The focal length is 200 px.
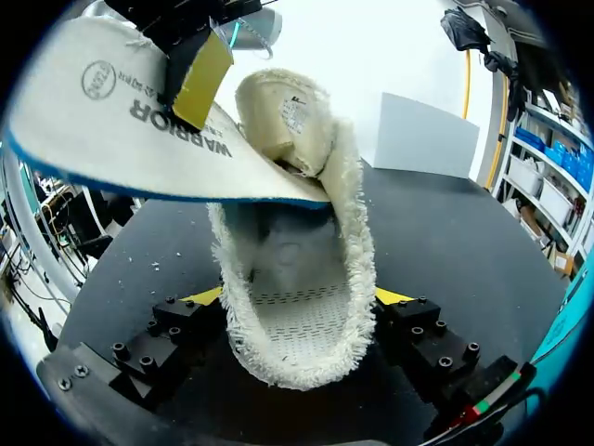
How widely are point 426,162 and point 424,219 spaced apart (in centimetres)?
20.5

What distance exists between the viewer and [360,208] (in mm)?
93

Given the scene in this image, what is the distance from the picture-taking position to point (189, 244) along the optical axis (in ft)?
0.525

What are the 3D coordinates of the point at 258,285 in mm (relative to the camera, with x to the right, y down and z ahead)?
(-25, 40, 115)

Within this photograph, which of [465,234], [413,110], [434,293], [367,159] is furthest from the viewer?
[367,159]

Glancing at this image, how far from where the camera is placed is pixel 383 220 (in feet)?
0.647

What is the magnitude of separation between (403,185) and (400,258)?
0.565ft

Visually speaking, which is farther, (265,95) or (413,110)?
(413,110)

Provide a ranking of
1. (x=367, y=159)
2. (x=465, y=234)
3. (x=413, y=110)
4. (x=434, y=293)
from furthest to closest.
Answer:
(x=367, y=159) > (x=413, y=110) > (x=465, y=234) > (x=434, y=293)

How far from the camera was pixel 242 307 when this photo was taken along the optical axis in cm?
7.7

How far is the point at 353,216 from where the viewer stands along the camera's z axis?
9.3cm

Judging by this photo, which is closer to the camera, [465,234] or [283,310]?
[283,310]

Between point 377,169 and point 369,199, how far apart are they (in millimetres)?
121

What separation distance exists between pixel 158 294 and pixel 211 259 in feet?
0.178

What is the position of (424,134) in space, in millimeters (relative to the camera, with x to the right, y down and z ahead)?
(240, -165, 289)

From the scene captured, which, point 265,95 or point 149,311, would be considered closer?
point 149,311

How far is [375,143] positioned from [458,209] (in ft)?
0.597

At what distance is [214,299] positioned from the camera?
0.272 ft

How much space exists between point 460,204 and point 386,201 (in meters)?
0.148

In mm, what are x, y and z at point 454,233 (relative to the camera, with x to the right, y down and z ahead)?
(184, 15, 177)

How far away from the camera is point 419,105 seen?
0.256m

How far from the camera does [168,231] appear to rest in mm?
175

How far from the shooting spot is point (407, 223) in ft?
0.633
